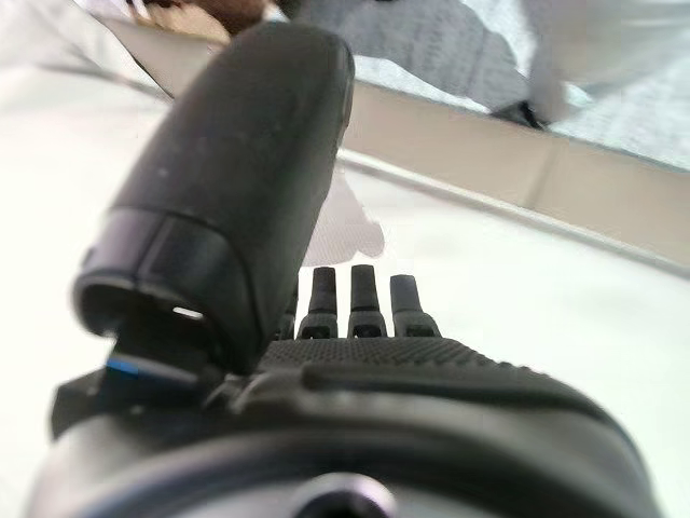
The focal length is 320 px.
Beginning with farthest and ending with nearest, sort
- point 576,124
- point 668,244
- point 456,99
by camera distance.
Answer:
point 456,99 → point 576,124 → point 668,244

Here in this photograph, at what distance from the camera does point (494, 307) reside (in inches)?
9.47

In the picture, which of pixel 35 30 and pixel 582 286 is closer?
pixel 582 286

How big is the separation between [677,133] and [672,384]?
41.9 centimetres

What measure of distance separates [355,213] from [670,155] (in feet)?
1.552

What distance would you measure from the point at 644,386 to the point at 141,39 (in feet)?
2.339

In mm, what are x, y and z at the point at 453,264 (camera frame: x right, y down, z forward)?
(109, 6, 262)

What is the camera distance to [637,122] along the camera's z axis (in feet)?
1.436

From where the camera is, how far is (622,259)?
0.261 meters

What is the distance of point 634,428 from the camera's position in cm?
19.6

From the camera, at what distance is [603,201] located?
1.020 ft

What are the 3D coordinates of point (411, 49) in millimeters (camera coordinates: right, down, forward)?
(192, -430, 674)

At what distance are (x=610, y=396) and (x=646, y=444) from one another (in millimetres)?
31

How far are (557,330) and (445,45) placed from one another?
0.640 metres

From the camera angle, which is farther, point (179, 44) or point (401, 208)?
point (179, 44)

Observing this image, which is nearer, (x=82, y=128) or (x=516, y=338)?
(x=516, y=338)

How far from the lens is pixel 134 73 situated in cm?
48.5

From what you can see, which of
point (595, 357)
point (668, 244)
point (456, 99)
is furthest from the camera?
point (456, 99)

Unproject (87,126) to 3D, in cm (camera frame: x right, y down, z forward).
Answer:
(-27.7, -15.7, 39.1)

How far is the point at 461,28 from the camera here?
0.631 m

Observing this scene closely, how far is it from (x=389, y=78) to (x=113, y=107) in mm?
544

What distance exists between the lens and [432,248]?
0.897ft

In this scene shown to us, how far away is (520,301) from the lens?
24.1 cm
